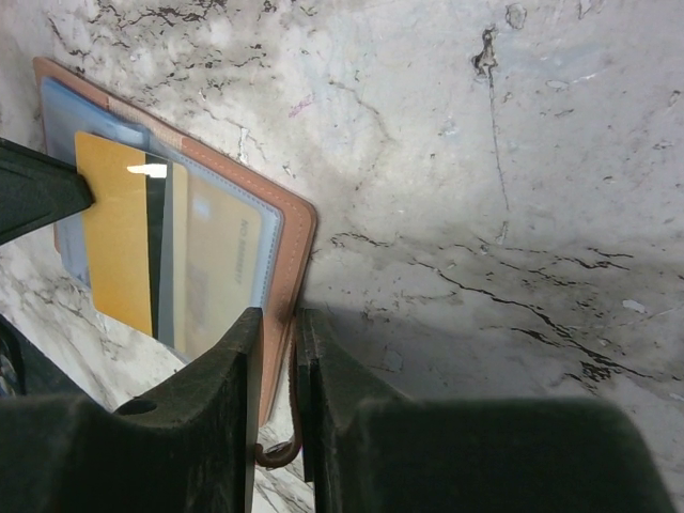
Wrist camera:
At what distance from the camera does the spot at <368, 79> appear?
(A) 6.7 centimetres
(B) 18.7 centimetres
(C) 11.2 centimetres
(C) 11.2 centimetres
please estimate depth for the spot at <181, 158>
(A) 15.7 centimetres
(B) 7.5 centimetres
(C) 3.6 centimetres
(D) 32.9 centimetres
(A) 15.7 centimetres
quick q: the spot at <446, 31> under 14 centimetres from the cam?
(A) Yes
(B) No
(A) Yes
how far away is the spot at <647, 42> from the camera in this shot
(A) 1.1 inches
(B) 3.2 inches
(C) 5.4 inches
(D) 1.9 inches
(B) 3.2 inches
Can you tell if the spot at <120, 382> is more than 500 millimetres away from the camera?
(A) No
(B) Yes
(A) No
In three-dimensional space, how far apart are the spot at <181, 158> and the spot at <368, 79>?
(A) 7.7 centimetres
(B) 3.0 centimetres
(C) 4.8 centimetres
(A) 7.7 centimetres
